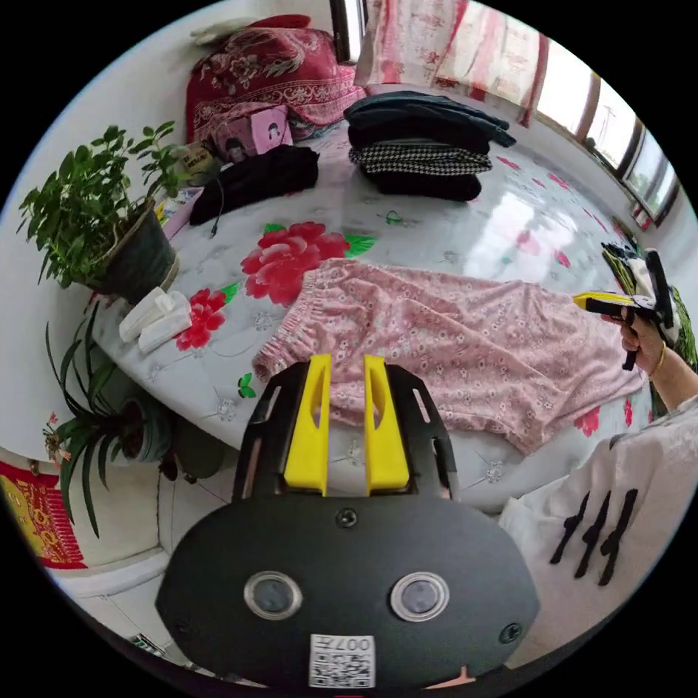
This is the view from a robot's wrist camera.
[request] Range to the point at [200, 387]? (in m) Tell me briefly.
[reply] The distance from the camera to the point at [200, 387] is 0.303 m.
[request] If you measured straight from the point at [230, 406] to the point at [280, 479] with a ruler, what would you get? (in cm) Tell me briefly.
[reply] Measured in 3D, the distance from the point at [230, 406] to the point at [280, 479] is 28.7 cm.
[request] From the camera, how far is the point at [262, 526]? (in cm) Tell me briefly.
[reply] Measured from the camera, the point at [262, 526] is 4.1 cm away.
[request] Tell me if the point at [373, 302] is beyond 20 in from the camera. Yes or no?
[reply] No.
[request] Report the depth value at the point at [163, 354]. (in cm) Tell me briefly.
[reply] The depth of the point at [163, 354] is 32.6 cm.
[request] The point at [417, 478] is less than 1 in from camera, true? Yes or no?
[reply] No.
